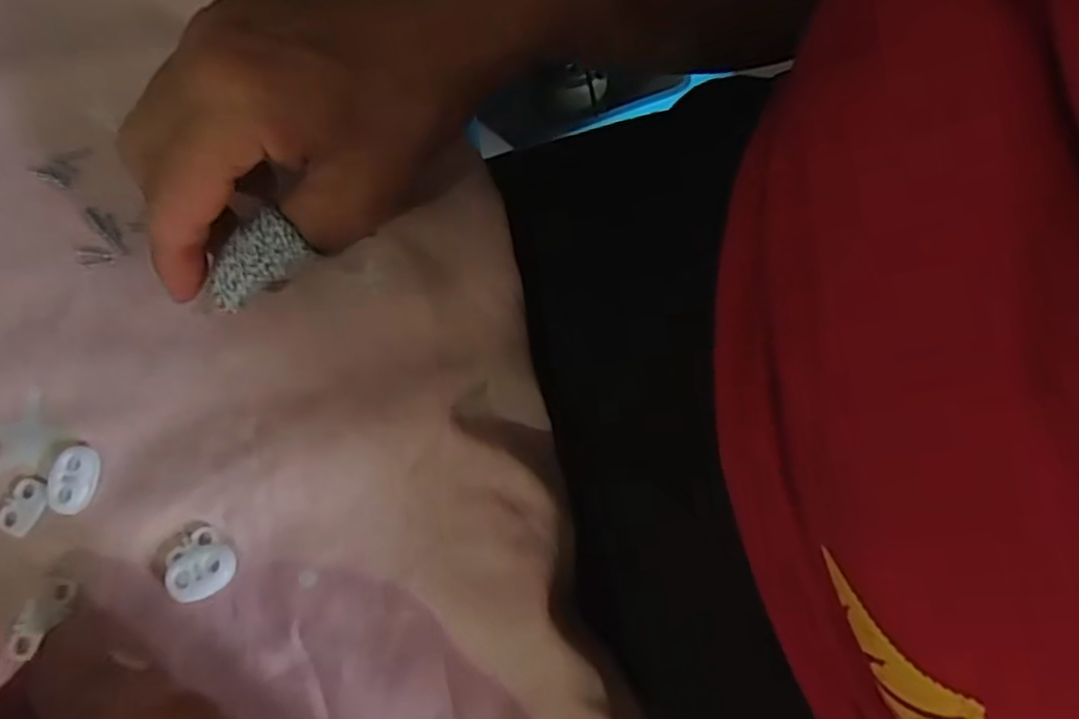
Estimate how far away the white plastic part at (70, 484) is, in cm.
25.6
